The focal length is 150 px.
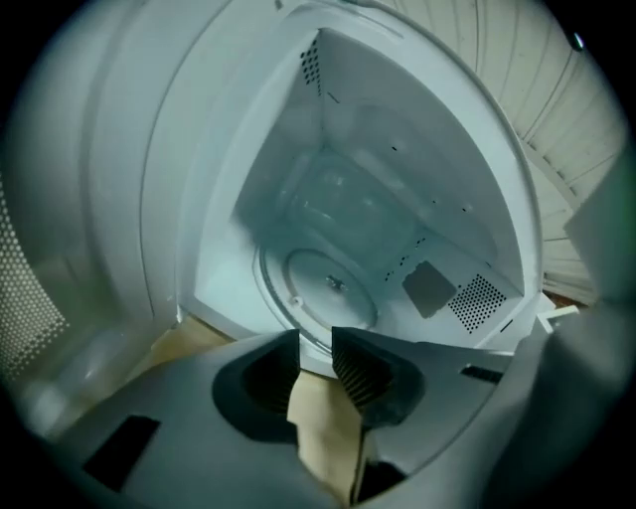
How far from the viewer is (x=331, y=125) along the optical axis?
0.482 feet

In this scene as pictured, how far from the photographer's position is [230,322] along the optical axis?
10.1 centimetres

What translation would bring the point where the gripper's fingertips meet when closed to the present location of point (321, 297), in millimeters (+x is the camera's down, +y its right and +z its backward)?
(5, -1, -86)

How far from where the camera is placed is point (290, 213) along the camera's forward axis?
0.32 meters

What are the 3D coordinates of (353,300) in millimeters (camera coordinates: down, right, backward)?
(76, 60, -235)

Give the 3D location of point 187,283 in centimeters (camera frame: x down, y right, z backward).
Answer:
(2.0, -8.9, -8.4)

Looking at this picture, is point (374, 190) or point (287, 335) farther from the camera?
point (374, 190)

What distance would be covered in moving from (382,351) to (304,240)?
250 millimetres

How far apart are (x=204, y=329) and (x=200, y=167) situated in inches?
5.60

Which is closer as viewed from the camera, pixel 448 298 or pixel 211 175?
pixel 211 175

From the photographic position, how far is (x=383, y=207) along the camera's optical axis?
0.31 meters

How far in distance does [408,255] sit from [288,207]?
0.956ft

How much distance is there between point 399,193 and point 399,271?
172mm

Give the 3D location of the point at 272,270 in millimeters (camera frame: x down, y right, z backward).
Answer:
(20, -52, -175)

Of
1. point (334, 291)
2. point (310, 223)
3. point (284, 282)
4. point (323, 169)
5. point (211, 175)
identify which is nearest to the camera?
point (211, 175)

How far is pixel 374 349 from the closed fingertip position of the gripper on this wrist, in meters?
0.05

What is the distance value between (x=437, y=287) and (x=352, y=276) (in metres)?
0.16

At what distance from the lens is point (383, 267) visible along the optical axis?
36.2cm

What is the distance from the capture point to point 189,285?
0.284 ft

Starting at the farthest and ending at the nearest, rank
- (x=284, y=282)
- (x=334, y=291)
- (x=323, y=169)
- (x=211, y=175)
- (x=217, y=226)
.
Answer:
(x=323, y=169)
(x=334, y=291)
(x=284, y=282)
(x=217, y=226)
(x=211, y=175)

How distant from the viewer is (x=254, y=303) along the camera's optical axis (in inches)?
4.92

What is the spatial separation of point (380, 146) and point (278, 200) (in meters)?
0.19

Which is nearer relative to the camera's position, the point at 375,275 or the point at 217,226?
the point at 217,226

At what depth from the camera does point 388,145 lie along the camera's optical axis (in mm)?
151

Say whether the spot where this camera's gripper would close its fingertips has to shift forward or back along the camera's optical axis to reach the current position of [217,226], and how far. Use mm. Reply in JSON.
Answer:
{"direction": "back", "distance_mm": 25}

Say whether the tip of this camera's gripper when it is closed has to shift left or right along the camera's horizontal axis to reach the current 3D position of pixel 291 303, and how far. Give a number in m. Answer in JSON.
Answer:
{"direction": "left", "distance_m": 0.035}

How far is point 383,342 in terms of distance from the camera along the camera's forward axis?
0.07 metres
